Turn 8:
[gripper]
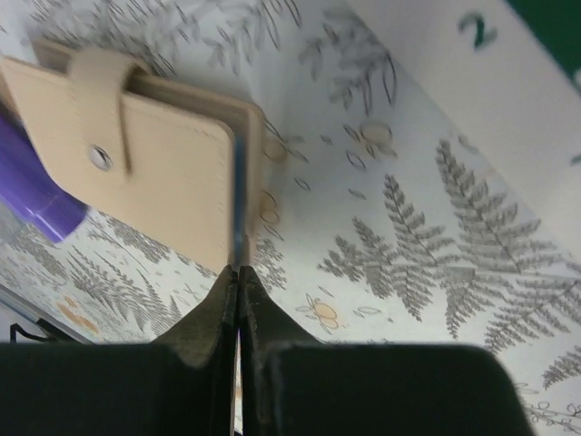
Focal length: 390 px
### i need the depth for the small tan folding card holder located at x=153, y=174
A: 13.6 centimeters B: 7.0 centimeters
A: 13.6 centimeters

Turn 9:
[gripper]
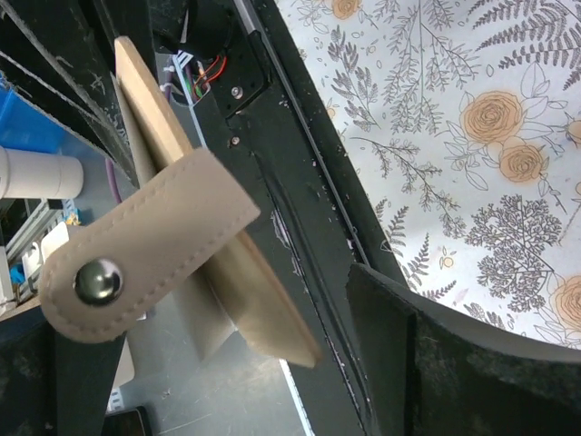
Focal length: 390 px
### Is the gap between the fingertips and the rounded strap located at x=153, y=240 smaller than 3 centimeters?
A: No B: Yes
A: No

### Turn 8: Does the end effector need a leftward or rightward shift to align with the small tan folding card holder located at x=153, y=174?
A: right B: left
B: left

